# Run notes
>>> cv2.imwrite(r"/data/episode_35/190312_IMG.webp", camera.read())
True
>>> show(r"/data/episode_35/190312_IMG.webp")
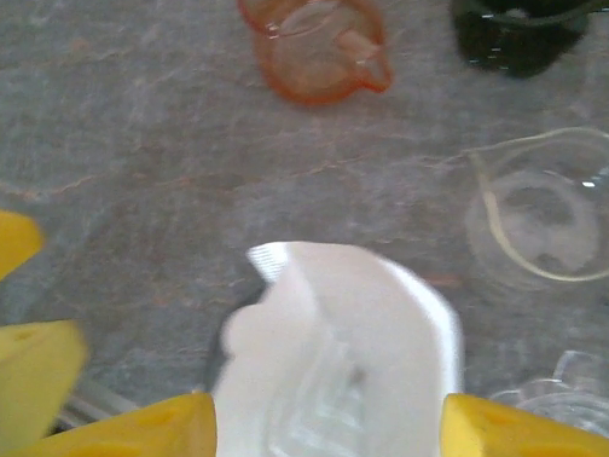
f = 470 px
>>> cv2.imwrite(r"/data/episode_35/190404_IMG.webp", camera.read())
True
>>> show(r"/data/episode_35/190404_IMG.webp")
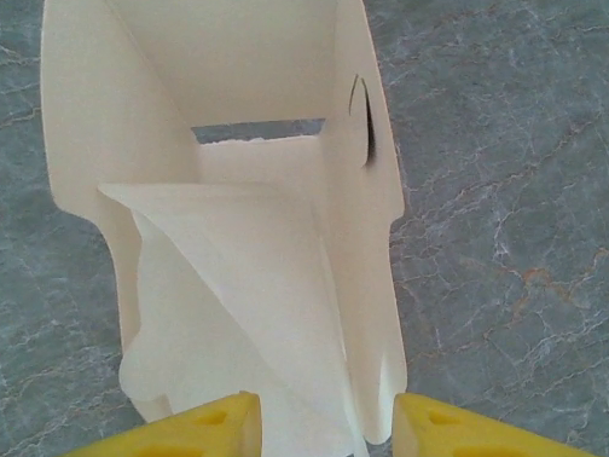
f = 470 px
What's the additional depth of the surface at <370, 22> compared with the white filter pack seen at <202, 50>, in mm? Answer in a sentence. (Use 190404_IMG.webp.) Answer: Depth difference is 110 mm.
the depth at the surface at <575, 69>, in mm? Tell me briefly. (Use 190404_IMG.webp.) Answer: About 263 mm.
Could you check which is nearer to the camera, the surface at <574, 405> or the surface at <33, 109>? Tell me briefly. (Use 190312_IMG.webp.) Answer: Should be the surface at <574, 405>.
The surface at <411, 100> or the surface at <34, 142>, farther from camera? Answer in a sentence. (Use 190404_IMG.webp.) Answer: That would be the surface at <411, 100>.
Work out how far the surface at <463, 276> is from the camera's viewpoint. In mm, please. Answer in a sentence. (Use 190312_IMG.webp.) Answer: It's roughly 335 mm from the lens.
